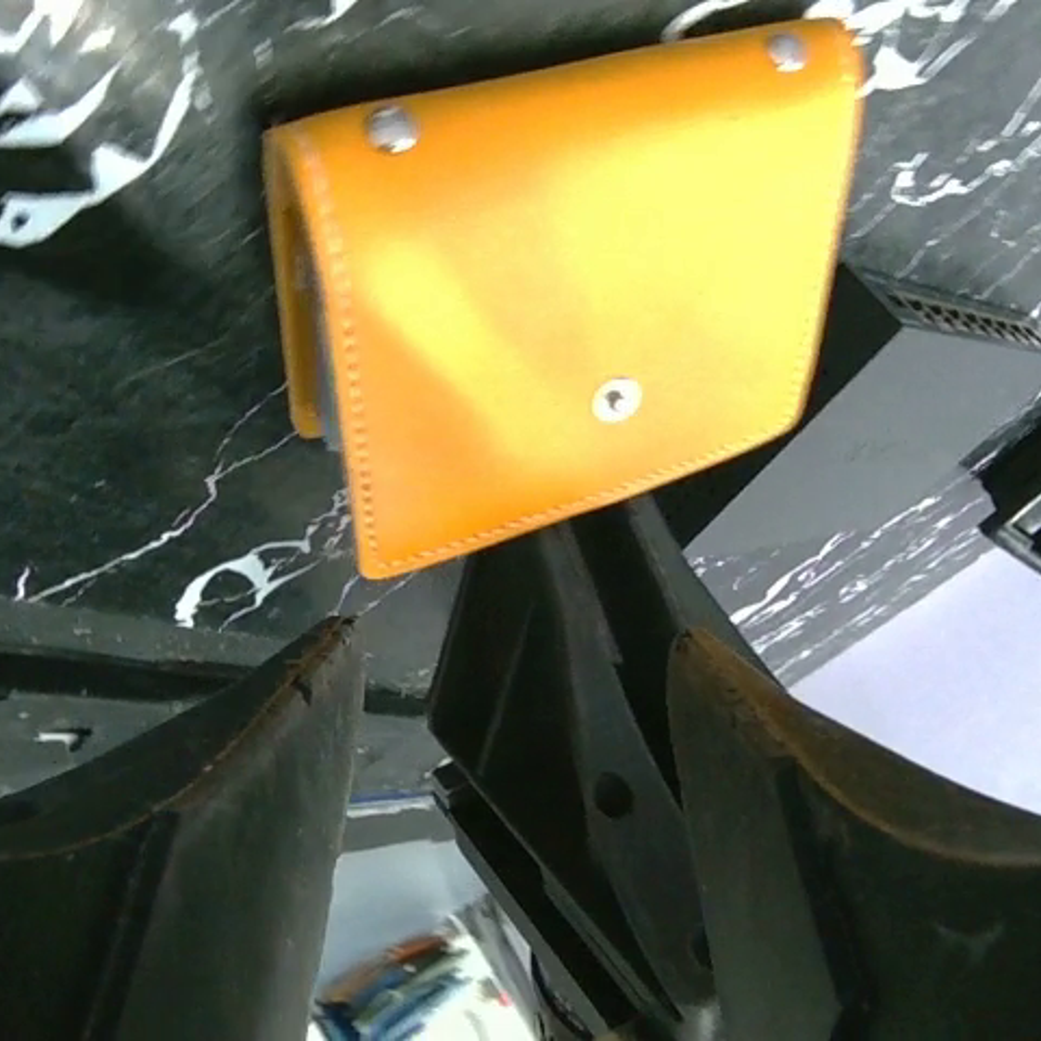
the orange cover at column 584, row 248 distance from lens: 14.8 cm
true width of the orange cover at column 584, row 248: 10.3 cm
